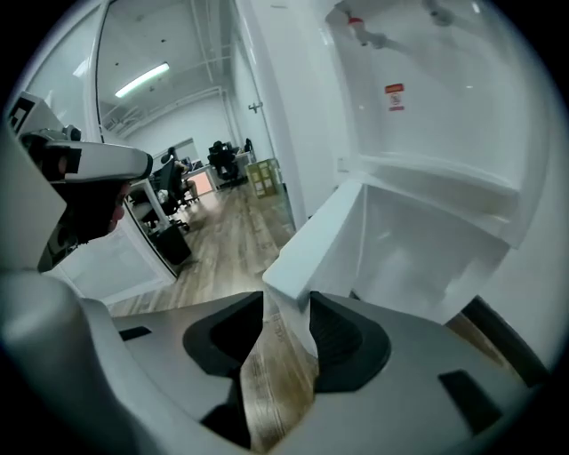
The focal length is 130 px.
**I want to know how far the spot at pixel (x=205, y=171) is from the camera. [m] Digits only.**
3.28

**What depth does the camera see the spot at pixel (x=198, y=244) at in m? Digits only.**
1.08

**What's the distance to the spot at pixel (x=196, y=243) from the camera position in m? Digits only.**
1.10

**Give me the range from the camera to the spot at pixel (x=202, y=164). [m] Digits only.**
3.33

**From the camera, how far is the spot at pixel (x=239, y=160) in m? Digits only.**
3.38

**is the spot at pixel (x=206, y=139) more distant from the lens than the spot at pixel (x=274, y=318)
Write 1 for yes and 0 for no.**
1

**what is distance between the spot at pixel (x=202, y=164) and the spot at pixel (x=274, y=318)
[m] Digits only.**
4.32

